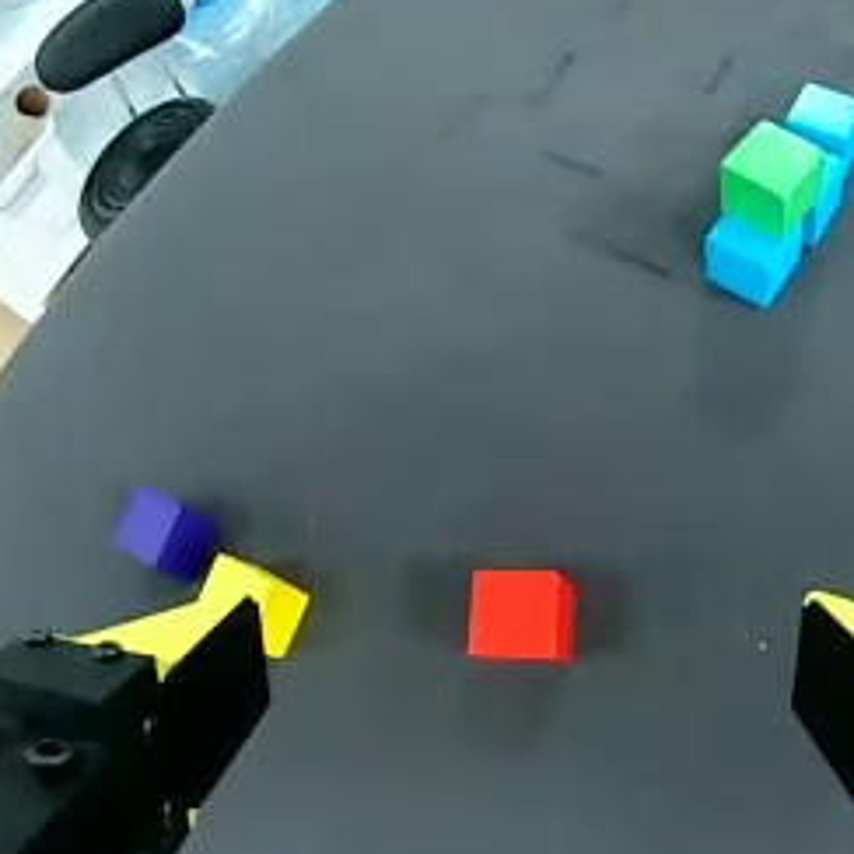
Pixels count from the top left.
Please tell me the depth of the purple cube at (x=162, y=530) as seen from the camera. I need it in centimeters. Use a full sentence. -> From where the picture was taken, the purple cube at (x=162, y=530) is about 27.7 cm away.
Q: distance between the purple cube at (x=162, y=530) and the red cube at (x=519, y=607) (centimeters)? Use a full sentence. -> Measured in 3D, the distance from the purple cube at (x=162, y=530) to the red cube at (x=519, y=607) is 15.9 cm.
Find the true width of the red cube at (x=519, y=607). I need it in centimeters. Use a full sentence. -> The breadth of the red cube at (x=519, y=607) is about 3.4 cm.
